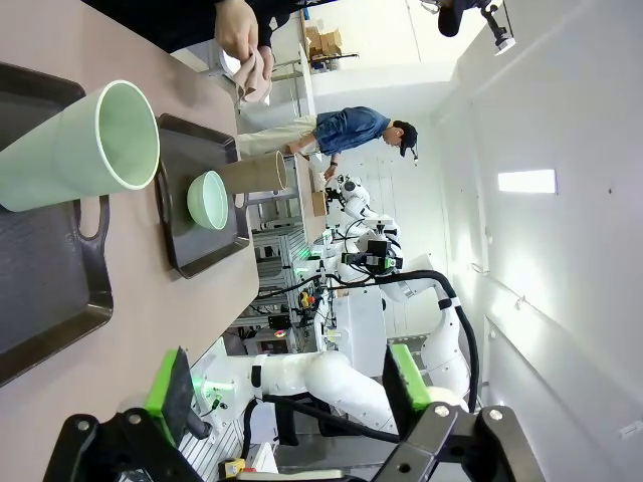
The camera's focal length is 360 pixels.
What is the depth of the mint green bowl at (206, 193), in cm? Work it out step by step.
Physical span ≈ 10.5 cm
Edges: (207, 172), (207, 228)
Apparent span = 228 - 172 = 56 px
Depth = focal length × physical span / apparent span = 360 × 10.5 / 56 = 67.5 cm
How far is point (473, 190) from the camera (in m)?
4.21
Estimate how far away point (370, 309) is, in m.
2.70
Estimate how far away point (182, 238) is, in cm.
63.8
